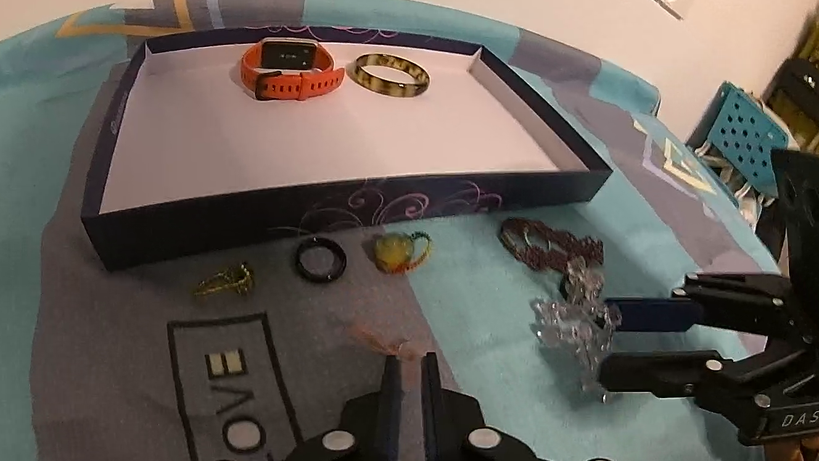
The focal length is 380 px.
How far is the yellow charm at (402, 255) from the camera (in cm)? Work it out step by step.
Actual span ≈ 1.8 cm
Endpoints: (402, 234), (402, 273)
Span in pixels = 273 - 234 = 39 px
Distance = focal length · actual span / span in pixels = 380 · 1.8 / 39 = 17.5 cm
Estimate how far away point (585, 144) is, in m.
0.246
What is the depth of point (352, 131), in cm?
21.6
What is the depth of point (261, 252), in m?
0.151
